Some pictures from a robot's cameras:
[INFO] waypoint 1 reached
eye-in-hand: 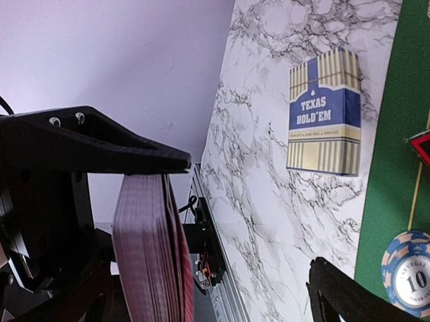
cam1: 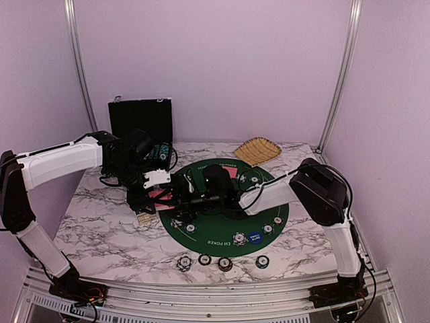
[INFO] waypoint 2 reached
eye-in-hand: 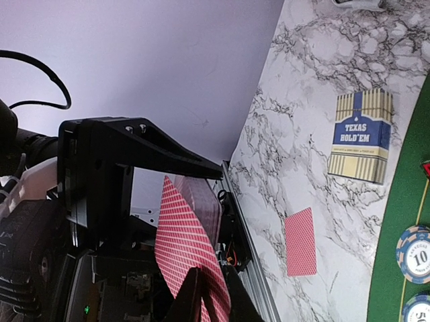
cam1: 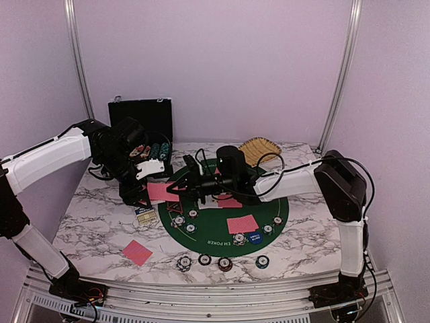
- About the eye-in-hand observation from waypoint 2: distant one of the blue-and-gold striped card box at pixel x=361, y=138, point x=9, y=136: blue-and-gold striped card box at pixel x=361, y=138
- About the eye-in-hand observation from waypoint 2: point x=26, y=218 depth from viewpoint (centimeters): 7.4
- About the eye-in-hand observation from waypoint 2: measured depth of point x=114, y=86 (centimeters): 50.9
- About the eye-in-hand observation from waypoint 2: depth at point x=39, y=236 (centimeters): 7.2
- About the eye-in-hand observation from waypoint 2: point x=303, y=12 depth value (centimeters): 33.8
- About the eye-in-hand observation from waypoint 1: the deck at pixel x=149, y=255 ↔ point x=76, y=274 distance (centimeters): 8.8
